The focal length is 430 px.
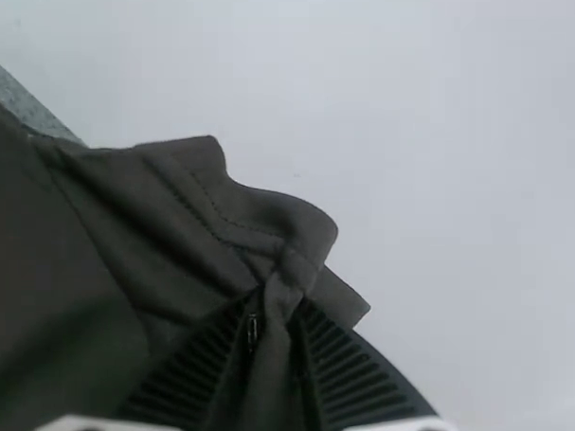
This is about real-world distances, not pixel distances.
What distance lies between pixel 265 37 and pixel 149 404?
34.2 cm

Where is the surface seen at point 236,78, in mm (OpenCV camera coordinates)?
(-46, -123, 386)

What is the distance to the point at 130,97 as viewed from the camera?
1.297 ft

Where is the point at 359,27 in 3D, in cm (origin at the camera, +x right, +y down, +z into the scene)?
(6.0, -15.7, 35.6)

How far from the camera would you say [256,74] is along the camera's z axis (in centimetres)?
38.3

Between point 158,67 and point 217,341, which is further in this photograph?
point 158,67

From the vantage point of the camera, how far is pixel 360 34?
359mm

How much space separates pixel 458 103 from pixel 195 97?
237 mm

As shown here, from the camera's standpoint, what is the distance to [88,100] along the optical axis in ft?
1.29

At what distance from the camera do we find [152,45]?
1.224 ft

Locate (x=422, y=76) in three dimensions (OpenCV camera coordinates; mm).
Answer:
(118, -122, 371)

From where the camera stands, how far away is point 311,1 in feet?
1.14

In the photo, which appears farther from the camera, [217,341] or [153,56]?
[153,56]

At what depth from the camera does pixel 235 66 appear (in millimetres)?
381

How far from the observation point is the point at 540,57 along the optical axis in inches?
13.90

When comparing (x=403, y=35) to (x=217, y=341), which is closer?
(x=217, y=341)

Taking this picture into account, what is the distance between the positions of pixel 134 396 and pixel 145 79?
1.180 ft

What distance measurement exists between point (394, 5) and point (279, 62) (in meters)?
0.10

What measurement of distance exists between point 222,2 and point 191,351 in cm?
33.0

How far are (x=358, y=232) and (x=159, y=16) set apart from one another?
0.862ft

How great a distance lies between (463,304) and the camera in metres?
0.44
